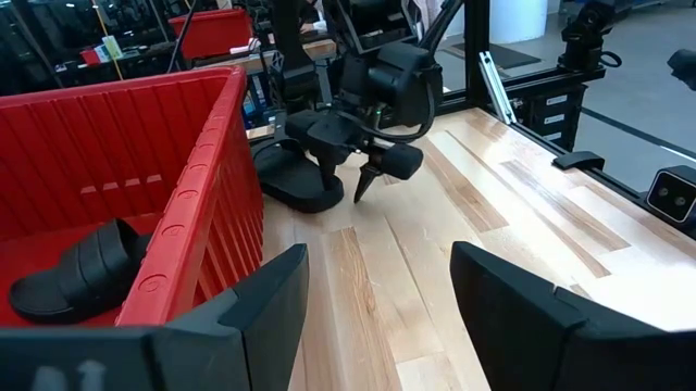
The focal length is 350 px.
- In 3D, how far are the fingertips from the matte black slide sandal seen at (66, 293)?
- 42 cm
